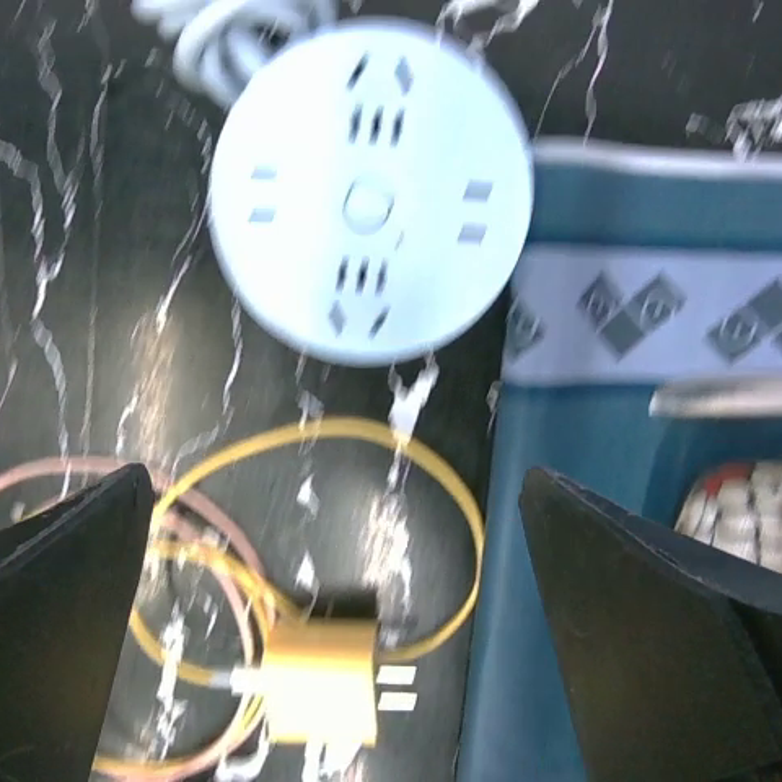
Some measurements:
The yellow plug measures 4 cm across.
